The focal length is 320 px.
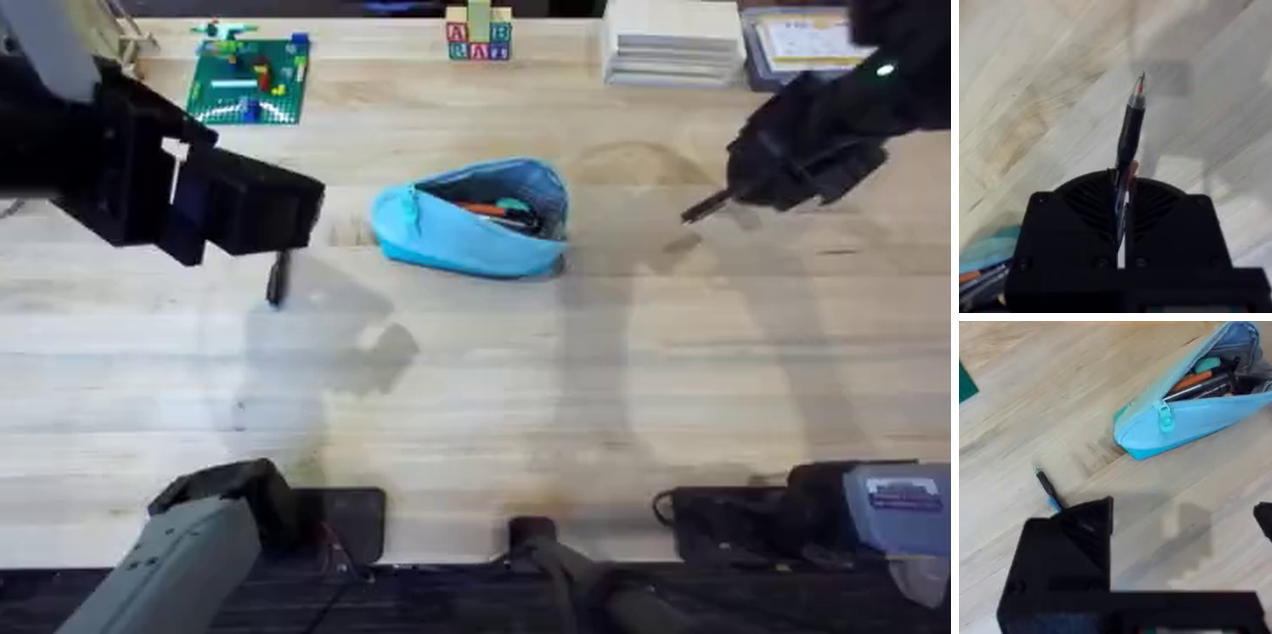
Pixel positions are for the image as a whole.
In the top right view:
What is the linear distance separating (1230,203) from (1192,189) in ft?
0.125

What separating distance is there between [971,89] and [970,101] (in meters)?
0.014

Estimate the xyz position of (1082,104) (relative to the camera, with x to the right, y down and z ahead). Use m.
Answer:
(-0.032, -0.051, 0.310)

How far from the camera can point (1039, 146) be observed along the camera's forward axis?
1.115 feet

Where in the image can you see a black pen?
(1129, 130)

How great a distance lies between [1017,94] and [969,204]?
163 mm

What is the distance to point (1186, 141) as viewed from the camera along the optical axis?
11.63 inches

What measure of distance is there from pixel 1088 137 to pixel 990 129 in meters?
0.113

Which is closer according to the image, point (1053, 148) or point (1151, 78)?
point (1151, 78)

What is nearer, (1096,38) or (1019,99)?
(1096,38)

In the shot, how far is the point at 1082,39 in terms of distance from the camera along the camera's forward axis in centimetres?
28.7

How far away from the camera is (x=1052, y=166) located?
1.130 ft

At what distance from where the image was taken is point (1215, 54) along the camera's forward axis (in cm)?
26.2

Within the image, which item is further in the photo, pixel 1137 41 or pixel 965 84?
pixel 965 84

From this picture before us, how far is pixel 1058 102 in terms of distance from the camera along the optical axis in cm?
31.6

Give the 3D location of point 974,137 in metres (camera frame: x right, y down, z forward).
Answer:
(-0.159, -0.021, 0.359)

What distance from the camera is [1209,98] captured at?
27.7 cm

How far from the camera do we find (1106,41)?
282 millimetres
